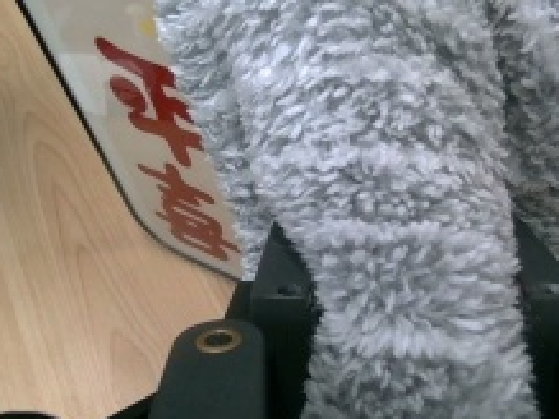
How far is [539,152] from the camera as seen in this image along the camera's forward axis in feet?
0.28

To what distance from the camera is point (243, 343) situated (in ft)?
0.24

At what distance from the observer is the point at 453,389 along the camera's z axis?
0.222ft

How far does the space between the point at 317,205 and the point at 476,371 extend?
3.1cm

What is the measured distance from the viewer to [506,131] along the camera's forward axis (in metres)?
0.09

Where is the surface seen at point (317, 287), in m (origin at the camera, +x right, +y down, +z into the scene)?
(0.006, 0.011, 0.078)

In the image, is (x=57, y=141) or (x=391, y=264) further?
(x=57, y=141)

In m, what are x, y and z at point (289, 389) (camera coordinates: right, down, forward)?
(0.002, 0.025, 0.078)

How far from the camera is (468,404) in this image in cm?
6.7

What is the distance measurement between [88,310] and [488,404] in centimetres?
26.8

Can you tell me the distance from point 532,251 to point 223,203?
0.512 feet

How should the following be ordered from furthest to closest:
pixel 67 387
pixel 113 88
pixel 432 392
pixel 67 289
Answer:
pixel 67 289, pixel 67 387, pixel 113 88, pixel 432 392

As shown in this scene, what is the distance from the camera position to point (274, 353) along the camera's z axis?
0.08 meters

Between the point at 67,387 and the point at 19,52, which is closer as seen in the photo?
the point at 67,387

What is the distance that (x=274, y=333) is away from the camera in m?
0.08

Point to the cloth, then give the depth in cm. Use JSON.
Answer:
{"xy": [409, 157], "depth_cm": 7.4}

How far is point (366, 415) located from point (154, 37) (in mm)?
141

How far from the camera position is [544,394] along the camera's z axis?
0.07m
